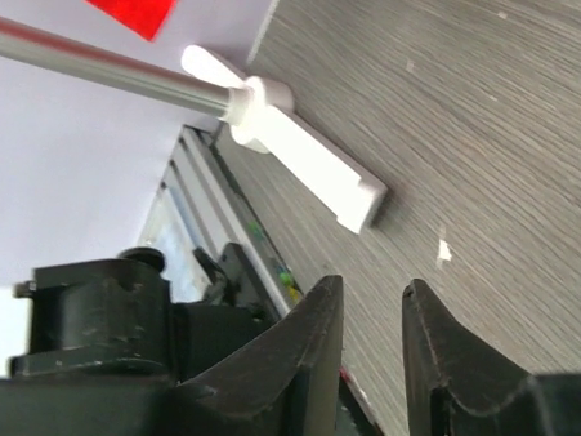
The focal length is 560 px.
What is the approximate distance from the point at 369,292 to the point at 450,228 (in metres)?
0.071

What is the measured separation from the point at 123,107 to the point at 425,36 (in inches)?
15.16

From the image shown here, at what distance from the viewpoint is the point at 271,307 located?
0.414 metres

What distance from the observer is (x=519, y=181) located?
251 millimetres

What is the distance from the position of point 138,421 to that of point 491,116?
0.266 m

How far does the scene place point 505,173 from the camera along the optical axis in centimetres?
25.9

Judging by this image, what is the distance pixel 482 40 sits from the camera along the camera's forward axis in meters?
0.287

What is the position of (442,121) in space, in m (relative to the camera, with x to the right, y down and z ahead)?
(0.085, -0.054, 0.304)

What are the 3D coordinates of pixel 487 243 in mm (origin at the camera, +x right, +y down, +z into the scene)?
(96, 12, 261)

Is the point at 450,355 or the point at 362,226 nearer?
the point at 450,355

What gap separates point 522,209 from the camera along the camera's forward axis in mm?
248

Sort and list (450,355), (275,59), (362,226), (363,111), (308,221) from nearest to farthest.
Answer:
(450,355), (362,226), (363,111), (308,221), (275,59)

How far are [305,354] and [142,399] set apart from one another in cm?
5.6

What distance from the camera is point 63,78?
1.916 ft

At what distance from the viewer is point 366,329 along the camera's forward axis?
32.8 cm

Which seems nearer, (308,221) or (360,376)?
(360,376)

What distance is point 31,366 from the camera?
1.039ft

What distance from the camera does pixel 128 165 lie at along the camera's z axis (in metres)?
0.656

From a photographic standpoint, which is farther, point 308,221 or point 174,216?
point 174,216

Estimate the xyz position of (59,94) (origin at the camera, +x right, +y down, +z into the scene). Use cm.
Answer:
(-22.3, -12.1, 59.1)

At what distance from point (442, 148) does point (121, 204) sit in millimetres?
468

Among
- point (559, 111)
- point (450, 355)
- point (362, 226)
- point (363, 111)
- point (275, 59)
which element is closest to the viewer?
point (450, 355)

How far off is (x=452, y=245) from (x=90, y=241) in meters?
0.515
